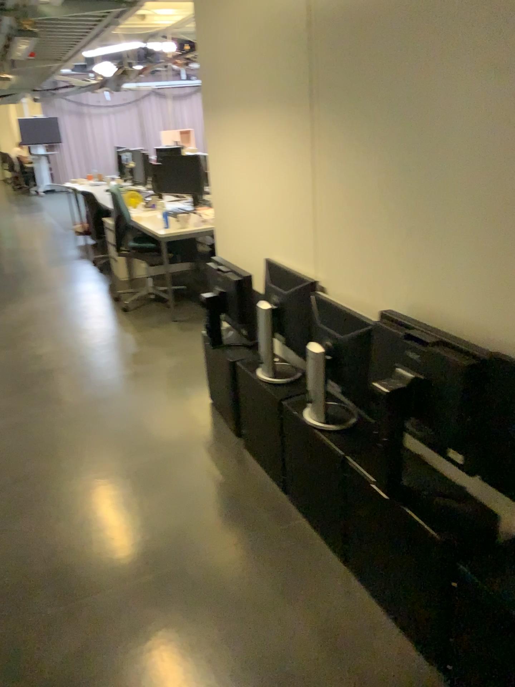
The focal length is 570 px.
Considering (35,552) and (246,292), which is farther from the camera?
(246,292)

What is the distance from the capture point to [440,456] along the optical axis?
1635mm

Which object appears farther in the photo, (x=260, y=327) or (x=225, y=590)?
(x=260, y=327)

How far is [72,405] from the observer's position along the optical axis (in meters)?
3.38

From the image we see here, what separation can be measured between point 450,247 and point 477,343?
0.26m

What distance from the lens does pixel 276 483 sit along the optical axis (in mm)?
2492

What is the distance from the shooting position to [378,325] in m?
1.74

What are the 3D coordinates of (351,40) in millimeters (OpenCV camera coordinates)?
(284, -883, 1708)

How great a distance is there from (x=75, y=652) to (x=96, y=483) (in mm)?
910

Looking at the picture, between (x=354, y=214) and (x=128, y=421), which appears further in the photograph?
(x=128, y=421)

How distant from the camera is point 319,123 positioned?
6.46ft

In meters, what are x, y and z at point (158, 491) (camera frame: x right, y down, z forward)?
(-0.44, 0.69, 2.54)

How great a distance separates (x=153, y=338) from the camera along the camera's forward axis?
4371 mm

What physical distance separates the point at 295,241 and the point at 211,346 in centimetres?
87

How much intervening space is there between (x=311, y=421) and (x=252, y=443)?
602mm

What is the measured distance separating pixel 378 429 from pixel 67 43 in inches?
149

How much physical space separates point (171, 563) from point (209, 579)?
17cm

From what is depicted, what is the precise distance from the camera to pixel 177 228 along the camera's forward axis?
16.0ft

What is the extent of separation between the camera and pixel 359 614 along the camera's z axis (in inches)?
72.6

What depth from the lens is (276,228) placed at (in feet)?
7.90

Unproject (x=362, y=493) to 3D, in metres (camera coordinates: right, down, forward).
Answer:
(0.34, 0.50, 1.81)

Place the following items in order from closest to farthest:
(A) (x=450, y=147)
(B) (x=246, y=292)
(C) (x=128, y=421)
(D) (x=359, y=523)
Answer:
1. (A) (x=450, y=147)
2. (D) (x=359, y=523)
3. (B) (x=246, y=292)
4. (C) (x=128, y=421)

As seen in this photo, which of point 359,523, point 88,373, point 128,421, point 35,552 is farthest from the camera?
point 88,373
